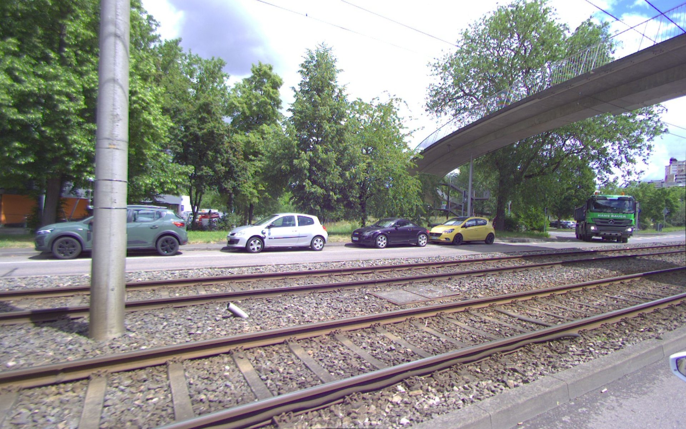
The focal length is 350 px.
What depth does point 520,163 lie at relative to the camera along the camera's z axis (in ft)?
92.8

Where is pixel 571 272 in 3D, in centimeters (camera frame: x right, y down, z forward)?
(606, 143, 947)

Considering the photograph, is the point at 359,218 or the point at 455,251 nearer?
the point at 455,251

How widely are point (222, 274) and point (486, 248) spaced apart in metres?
11.8

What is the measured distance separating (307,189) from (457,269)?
1049 cm

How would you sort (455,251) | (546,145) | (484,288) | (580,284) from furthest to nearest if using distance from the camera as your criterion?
1. (546,145)
2. (455,251)
3. (580,284)
4. (484,288)

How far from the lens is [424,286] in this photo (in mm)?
7277

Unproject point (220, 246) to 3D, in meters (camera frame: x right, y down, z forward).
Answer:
(-4.96, 1.13, 13.93)

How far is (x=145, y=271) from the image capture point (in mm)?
7661

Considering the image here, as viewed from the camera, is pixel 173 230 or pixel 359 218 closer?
pixel 173 230

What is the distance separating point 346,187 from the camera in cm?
1907

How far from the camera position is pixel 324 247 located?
48.5 feet

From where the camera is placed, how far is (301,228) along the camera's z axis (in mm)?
13880

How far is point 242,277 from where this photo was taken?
25.1ft

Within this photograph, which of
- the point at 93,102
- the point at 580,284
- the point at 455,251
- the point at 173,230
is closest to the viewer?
the point at 93,102

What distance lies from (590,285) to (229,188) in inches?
918

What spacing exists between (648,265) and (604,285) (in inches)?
197

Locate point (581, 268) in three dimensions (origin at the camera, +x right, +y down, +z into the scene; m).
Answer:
(6.79, 1.42, 10.15)

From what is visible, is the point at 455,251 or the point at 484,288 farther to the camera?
the point at 455,251

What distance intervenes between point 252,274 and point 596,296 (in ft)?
24.0

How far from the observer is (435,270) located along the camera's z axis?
9.74 m

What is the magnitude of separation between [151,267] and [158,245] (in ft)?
9.92

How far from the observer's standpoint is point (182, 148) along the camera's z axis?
79.7 ft
